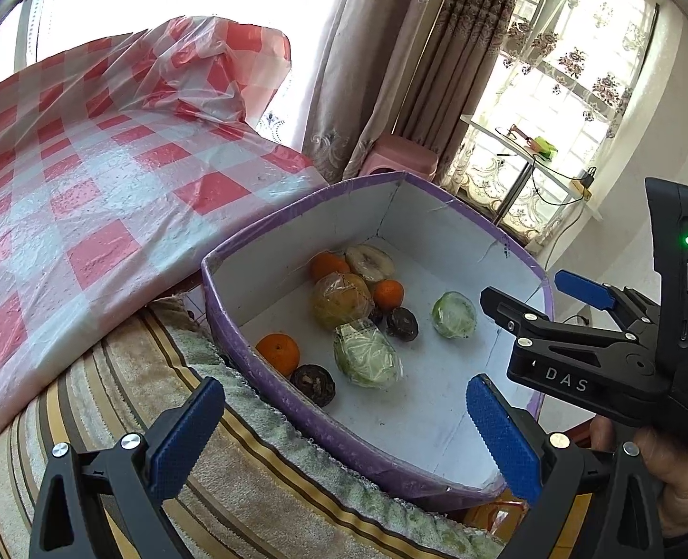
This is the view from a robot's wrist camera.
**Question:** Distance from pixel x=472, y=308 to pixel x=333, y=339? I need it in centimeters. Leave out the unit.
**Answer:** 18.4

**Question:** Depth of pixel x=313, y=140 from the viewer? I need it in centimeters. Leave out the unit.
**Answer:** 110.0

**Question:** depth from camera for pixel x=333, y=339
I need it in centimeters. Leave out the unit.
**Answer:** 30.5

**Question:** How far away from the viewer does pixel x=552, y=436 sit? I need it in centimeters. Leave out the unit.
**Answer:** 5.8

